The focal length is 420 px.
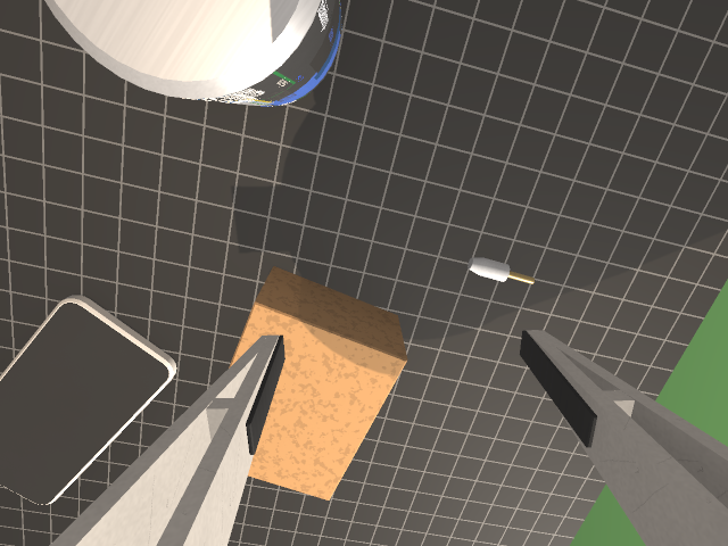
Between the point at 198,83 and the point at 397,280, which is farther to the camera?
the point at 397,280

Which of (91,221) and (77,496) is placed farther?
(77,496)

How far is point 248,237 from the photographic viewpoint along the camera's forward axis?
234mm

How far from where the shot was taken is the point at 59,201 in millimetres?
225

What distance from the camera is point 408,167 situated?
223mm

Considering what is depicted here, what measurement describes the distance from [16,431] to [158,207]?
0.597 ft

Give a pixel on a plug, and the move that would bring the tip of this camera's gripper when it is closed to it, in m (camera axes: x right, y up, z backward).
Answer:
[496,270], offset (0.065, 0.019, -0.131)

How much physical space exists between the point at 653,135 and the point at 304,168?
18.6cm

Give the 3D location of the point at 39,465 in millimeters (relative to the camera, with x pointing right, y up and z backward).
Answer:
(-217, -129, -278)

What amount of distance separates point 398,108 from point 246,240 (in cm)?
10.9

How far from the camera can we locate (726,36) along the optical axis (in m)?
0.204

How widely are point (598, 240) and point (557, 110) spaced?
0.257 feet

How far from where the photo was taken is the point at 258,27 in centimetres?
10.2

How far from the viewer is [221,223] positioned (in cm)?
23.1

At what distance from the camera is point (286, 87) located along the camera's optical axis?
144mm

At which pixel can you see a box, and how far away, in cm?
[320,379], 20.9 cm

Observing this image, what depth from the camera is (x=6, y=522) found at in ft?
1.006

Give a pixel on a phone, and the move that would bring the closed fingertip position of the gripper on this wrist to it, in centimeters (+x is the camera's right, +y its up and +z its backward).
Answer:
[73,396], offset (-19.1, -5.9, -15.7)

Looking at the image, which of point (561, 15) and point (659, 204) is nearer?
point (561, 15)

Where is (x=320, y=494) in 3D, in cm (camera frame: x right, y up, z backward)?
(-2.5, -12.6, -23.6)
